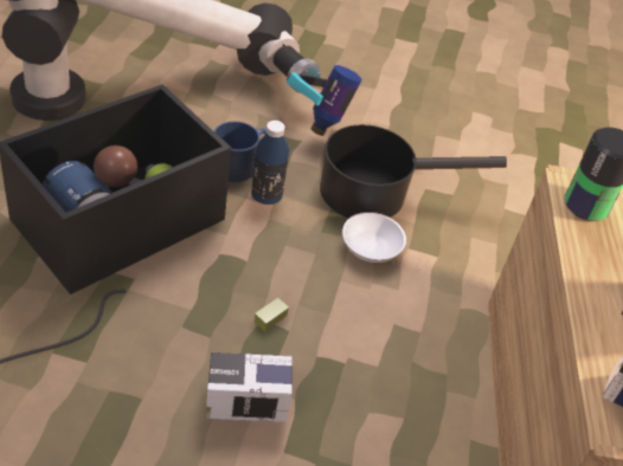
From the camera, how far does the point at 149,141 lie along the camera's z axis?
1.551m

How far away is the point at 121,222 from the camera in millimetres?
1336

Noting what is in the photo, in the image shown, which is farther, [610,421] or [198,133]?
[198,133]

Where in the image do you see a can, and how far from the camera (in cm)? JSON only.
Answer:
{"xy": [602, 173], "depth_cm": 110.6}

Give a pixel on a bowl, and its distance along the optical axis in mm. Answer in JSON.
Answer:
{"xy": [373, 237], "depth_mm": 1534}

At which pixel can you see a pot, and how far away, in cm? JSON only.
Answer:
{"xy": [378, 166], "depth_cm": 167.0}

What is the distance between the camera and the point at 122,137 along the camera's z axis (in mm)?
1498

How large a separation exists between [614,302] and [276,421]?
506 mm

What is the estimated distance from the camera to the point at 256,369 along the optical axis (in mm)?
1223

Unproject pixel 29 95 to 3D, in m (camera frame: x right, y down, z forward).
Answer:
(-0.537, -0.263, 1.633)

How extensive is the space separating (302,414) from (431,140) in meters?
0.721

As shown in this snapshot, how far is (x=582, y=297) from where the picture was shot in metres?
1.067

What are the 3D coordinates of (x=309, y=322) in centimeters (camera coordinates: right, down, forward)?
(-0.3, 14.4, 138.7)

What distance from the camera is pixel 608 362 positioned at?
1000 millimetres

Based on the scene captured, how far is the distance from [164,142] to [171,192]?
220mm

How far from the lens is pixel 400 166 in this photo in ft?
5.336

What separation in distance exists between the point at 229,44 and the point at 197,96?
12.9 centimetres

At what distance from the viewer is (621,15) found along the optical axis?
2.242 m

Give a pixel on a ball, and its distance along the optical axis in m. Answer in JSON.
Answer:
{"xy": [115, 166], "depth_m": 1.334}
